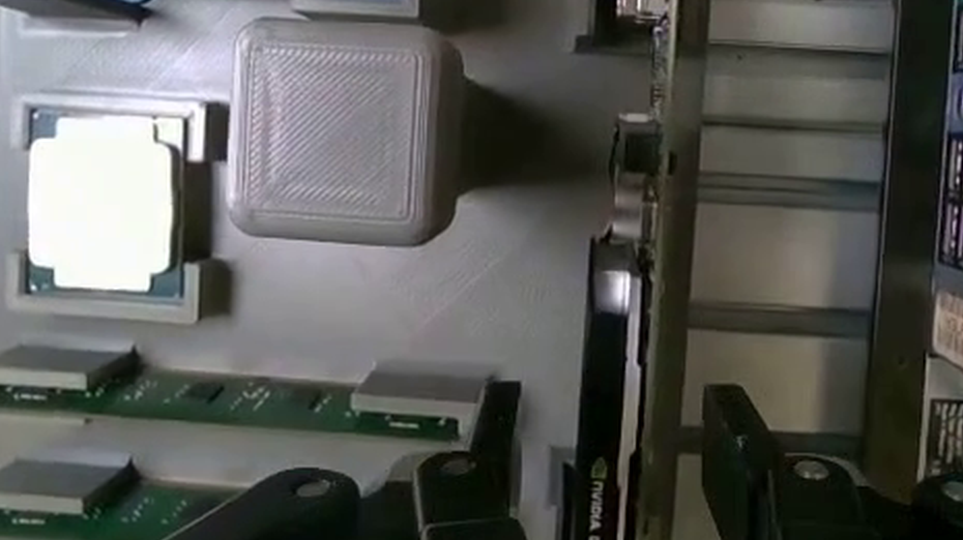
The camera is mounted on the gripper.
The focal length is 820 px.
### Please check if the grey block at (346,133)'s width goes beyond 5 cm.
No

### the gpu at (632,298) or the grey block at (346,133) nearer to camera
The grey block

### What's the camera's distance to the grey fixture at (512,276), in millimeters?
Around 246 mm

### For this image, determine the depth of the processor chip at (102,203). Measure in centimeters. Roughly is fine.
Around 23 cm

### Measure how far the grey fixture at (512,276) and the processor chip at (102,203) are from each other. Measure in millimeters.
Around 120 mm

